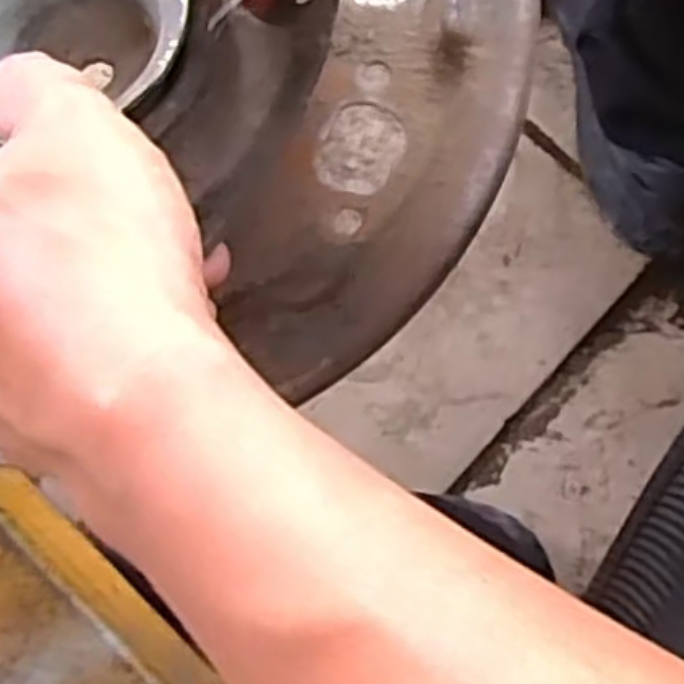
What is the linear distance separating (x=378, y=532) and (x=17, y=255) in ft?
0.334

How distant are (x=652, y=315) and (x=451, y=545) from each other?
0.503 m

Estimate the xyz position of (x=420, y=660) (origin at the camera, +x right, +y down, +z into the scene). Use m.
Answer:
(0.013, 0.052, 0.178)

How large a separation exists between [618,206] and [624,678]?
483mm

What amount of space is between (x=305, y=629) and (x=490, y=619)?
0.106 feet

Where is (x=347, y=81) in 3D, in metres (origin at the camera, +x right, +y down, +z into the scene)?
(0.002, -0.087, 0.324)

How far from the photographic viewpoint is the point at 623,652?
0.624 ft

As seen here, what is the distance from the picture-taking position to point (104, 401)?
0.201 metres

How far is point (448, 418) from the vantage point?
66.4 cm

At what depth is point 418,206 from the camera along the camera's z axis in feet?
1.018

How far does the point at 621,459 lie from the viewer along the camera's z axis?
2.151ft

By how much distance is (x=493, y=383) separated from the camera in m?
0.666

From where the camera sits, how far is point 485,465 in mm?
662

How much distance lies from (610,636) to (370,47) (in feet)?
0.670

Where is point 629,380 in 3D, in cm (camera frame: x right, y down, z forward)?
(18.5, 2.1, 66.0)

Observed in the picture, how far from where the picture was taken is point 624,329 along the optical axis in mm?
662

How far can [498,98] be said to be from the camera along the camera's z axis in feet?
1.022
